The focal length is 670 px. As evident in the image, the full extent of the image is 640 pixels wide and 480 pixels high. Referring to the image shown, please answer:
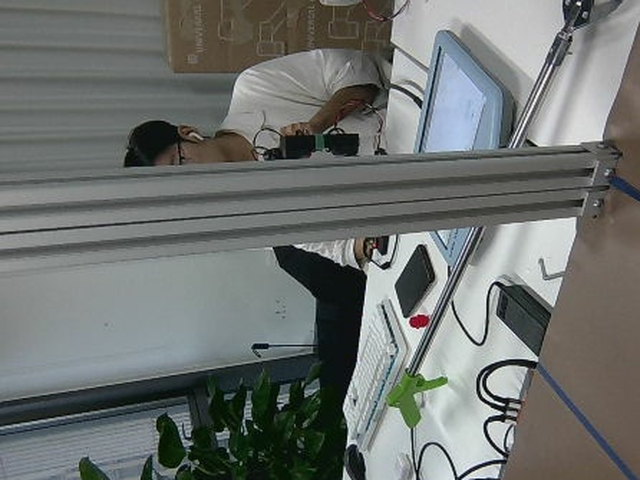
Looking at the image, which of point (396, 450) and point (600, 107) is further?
point (396, 450)

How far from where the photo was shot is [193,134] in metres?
1.551

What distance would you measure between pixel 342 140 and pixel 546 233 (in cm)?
52.2

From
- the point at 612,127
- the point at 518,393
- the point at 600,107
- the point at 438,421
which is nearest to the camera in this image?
the point at 612,127

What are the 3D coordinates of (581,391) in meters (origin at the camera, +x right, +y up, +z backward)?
(0.269, -0.156, -0.663)

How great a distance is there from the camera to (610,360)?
0.618m

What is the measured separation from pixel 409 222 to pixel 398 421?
915 mm

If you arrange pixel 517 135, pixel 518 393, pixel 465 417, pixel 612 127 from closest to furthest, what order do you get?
pixel 612 127 < pixel 517 135 < pixel 518 393 < pixel 465 417

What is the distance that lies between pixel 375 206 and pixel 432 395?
74.8cm

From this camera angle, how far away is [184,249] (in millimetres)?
502

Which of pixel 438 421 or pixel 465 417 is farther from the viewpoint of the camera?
pixel 438 421

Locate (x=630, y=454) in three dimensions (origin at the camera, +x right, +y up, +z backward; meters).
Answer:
(0.292, -0.202, -0.600)

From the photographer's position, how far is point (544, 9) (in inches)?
31.22

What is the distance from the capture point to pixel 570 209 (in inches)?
23.36

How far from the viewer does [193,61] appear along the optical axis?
2.866 meters

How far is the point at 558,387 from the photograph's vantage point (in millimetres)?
701

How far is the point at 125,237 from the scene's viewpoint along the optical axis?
19.09 inches

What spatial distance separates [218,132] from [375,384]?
0.699 metres

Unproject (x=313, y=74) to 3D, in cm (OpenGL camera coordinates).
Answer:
(-1.4, 38.4, -157.7)

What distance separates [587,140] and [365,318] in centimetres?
82.6

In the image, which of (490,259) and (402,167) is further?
(490,259)

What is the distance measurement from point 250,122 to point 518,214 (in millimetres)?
1105

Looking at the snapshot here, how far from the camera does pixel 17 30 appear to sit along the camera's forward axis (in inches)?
121.92
